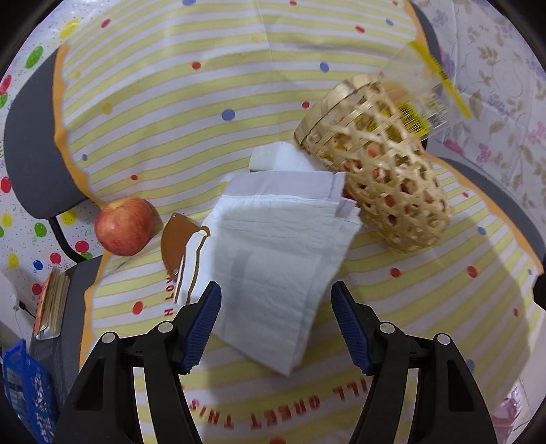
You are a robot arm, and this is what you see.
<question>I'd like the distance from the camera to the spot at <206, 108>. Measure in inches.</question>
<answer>Around 7.5 in.</answer>
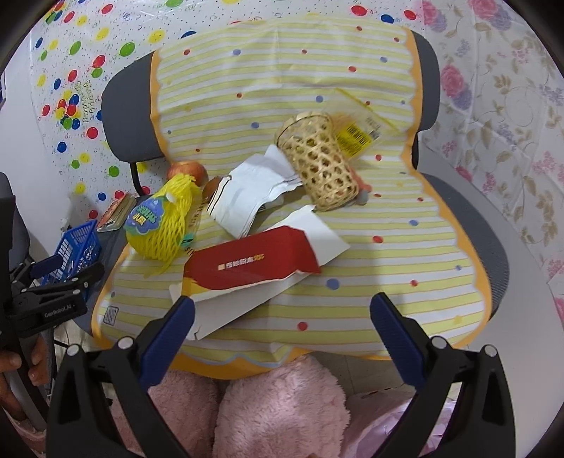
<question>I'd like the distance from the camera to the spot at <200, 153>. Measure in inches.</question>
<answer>Around 16.9 in.</answer>
